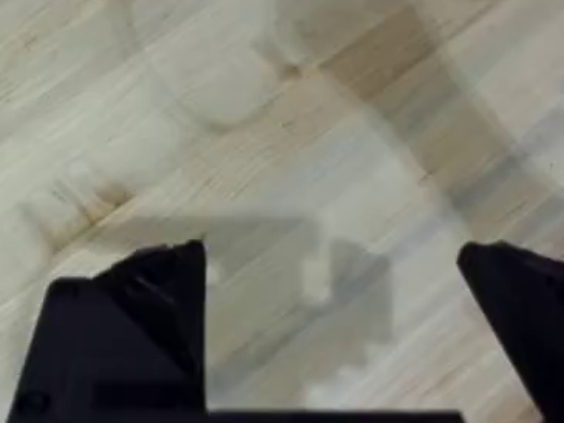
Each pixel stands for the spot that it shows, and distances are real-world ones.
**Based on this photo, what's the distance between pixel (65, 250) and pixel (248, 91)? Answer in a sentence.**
It comes to 18.5 centimetres.

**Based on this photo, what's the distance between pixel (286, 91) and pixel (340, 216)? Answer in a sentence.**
It comes to 10.6 centimetres.

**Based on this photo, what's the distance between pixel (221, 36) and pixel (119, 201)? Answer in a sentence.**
It comes to 15.3 centimetres.

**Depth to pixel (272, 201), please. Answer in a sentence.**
It's 43.4 centimetres away.

